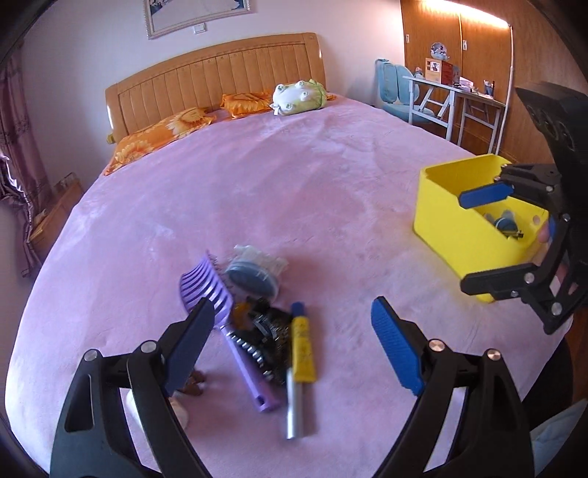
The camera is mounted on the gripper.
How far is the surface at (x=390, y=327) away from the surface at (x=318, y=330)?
17.7 cm
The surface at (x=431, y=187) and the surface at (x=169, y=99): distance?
177.1 cm
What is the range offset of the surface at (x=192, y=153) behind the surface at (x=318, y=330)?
55.7 cm
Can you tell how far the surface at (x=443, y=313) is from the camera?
23.8 cm
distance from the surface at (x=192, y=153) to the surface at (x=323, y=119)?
61.3 cm
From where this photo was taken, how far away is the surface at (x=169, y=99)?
125.6 cm
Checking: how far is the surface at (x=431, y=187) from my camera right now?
29.9 cm
